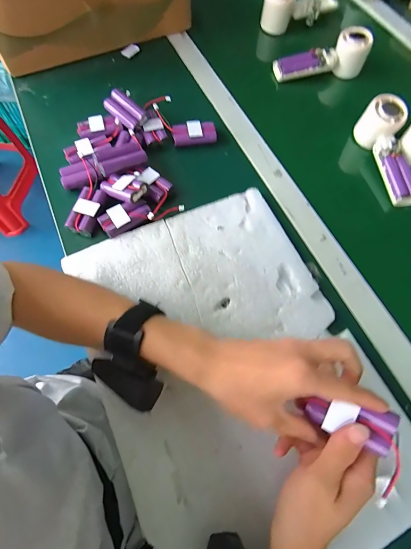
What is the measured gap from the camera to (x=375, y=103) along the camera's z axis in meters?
0.451

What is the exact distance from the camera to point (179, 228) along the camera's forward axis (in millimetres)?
399

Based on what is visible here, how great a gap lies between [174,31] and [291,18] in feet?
0.775

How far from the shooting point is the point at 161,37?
1.880 ft

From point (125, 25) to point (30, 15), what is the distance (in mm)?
150

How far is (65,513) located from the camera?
0.827ft

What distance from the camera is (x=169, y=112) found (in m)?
0.477

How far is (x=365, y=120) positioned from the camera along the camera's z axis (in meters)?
0.467

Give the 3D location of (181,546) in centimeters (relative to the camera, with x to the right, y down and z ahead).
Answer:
(-2.1, 24.1, 26.7)

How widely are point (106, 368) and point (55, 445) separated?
8.6 centimetres

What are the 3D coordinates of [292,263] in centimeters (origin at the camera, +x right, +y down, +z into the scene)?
(11.1, -1.4, 38.5)

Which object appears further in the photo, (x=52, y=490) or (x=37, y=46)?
(x=37, y=46)

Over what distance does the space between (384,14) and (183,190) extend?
656 mm

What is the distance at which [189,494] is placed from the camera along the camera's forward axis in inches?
11.10

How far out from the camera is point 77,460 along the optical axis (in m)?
0.301

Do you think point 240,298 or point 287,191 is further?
point 287,191

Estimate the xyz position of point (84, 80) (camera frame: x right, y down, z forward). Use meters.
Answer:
(-0.210, -0.338, 0.525)

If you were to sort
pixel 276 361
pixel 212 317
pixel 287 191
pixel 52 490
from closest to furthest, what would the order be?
pixel 276 361
pixel 52 490
pixel 212 317
pixel 287 191

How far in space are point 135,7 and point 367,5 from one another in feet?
1.695

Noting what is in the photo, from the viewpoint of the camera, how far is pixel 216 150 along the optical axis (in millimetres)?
469

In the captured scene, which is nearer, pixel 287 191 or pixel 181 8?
pixel 287 191

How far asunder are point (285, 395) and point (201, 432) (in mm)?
121

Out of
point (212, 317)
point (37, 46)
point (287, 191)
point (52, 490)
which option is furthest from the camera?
point (37, 46)
